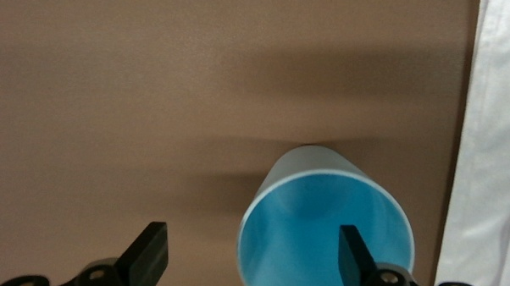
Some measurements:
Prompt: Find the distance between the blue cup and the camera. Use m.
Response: 0.223 m

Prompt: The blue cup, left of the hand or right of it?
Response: right

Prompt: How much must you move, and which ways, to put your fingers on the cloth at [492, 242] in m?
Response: right by 0.160 m, down by 0.027 m and forward by 0.056 m

